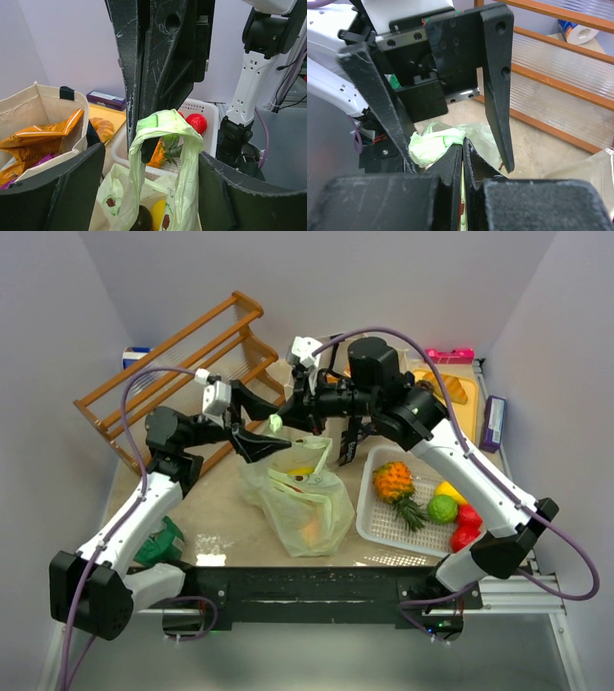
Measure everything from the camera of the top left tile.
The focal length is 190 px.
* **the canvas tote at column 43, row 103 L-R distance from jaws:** left 28.2 centimeters
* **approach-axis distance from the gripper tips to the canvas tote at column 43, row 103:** 26.7 centimeters
